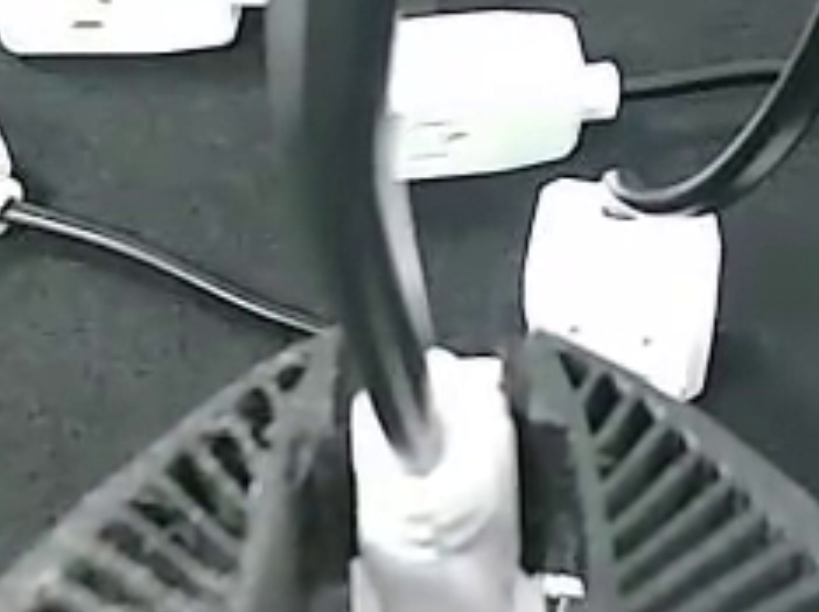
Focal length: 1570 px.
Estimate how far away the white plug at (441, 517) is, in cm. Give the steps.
Real span ≈ 1.3 cm
Opposite edges: (358, 517), (519, 517)
Apparent span = 519 - 358 = 161 px
Depth = focal length × real span / apparent span = 1570 × 1.3 / 161 = 12.7 cm
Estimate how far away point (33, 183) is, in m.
0.29
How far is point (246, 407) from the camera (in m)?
0.12
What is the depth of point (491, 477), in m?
0.12
